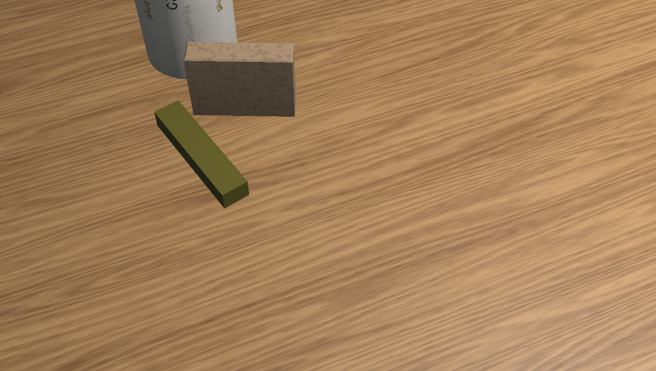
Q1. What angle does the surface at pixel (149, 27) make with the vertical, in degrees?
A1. 0 degrees

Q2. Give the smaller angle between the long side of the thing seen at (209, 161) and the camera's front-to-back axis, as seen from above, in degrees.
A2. 37 degrees

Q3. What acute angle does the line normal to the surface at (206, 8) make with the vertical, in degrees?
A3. 90 degrees

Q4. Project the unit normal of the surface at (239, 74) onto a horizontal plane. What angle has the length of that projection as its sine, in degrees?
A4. 90 degrees

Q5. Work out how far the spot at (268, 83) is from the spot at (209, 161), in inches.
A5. 2 inches

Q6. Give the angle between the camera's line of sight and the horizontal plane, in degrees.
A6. 52 degrees

